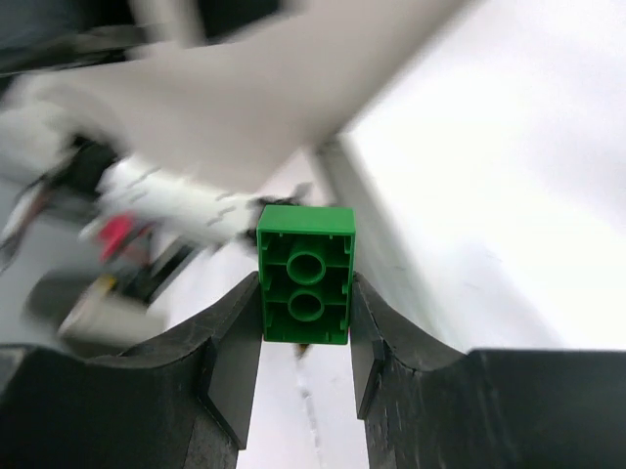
Estimate the actual length of the green brick. Give it in inches.
Answer: 1.9 in
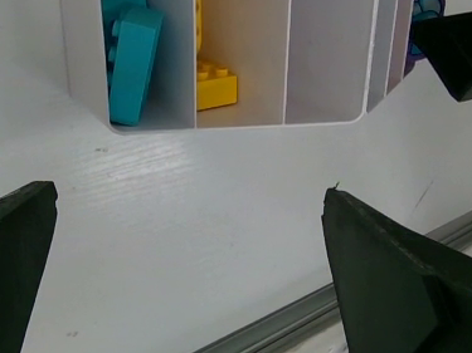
Estimate the actual length of the light blue lego @ (137, 27). Give it in inches.
Answer: 2.7 in
